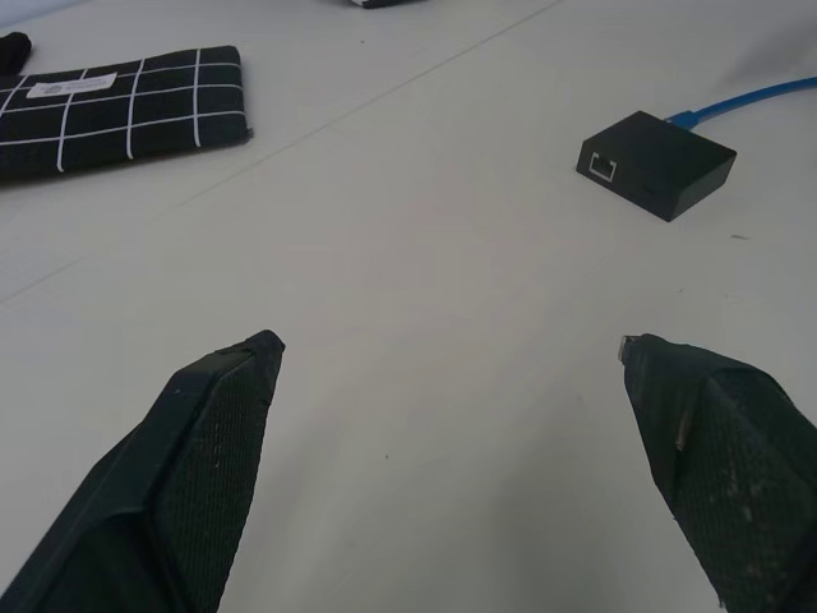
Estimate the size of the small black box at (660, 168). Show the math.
Physical size: about 6.3 cm
Edges: (591, 138), (713, 191)
Size in pixels = sqrt((713 - 591)^2 + (191 - 138)^2) = 133 px
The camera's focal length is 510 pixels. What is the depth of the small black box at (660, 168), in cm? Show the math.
Distance = focal length * physical size / size in pixels = 510 * 6.3 / 133 = 24.2 cm
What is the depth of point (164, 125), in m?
0.302
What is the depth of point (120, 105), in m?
0.316
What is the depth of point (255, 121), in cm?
33.0
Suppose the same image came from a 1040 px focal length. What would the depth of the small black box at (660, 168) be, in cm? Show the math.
Distance = focal length * physical size / size in pixels = 1040 * 6.3 / 133 = 49.3 cm
